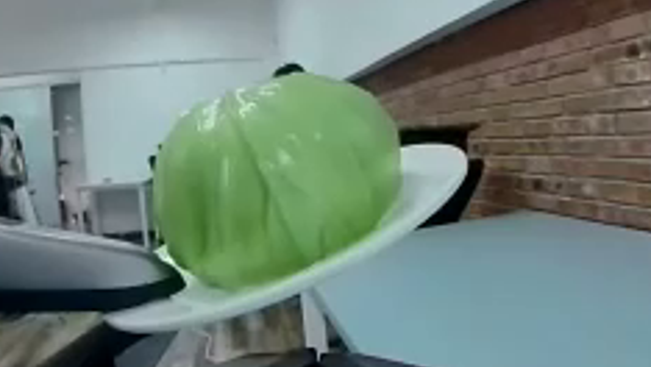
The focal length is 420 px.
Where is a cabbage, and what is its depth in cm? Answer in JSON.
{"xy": [274, 173], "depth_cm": 12.5}
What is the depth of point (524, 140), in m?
1.257
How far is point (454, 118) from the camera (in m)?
1.652
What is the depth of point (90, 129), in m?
4.541
